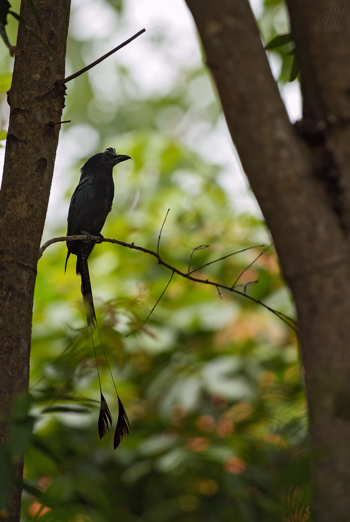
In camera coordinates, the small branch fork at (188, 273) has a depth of 1105 mm.
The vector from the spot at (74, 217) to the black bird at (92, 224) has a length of 42 mm.
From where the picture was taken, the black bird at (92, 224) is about 1294 mm away.
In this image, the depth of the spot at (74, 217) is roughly 1272 mm.
